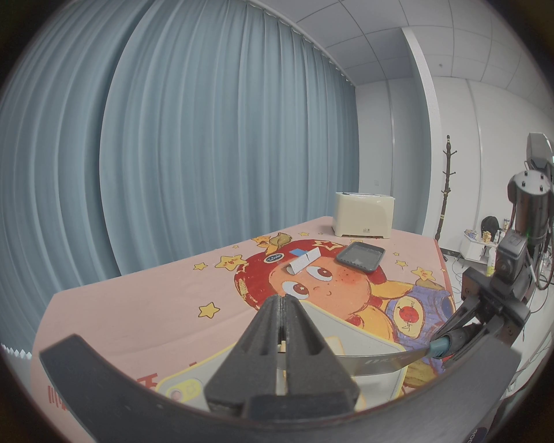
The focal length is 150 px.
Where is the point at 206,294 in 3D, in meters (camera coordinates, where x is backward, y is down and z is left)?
(-0.257, 0.145, 0.136)

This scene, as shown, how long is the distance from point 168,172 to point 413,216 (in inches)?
121.97

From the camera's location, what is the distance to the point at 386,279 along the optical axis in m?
0.279

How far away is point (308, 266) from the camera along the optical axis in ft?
1.171

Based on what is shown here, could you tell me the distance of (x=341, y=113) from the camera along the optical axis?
180.5 cm

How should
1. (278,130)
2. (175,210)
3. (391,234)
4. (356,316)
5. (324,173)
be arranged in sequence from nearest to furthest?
1. (356,316)
2. (391,234)
3. (175,210)
4. (278,130)
5. (324,173)

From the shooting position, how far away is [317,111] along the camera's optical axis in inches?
55.77

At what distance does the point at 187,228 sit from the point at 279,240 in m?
0.611

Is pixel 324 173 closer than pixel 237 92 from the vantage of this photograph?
No

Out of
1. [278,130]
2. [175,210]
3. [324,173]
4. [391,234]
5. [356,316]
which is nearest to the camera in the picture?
[356,316]

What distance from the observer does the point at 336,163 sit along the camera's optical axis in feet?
6.086

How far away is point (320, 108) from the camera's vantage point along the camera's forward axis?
144.6cm

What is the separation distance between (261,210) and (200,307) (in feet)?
3.218

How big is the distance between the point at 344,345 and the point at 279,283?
0.174 m

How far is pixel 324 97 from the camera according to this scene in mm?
1479

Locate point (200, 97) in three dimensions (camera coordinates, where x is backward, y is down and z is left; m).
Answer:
(-0.710, -0.770, 0.470)

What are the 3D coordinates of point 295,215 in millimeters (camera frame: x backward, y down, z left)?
(-1441, -44, -181)

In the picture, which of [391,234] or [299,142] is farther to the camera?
[299,142]

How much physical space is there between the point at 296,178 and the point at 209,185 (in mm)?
793

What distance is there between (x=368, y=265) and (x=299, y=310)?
1.172 feet

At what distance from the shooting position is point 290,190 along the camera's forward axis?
4.439 feet

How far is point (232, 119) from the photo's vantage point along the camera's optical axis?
0.876 m

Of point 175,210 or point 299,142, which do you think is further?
point 299,142
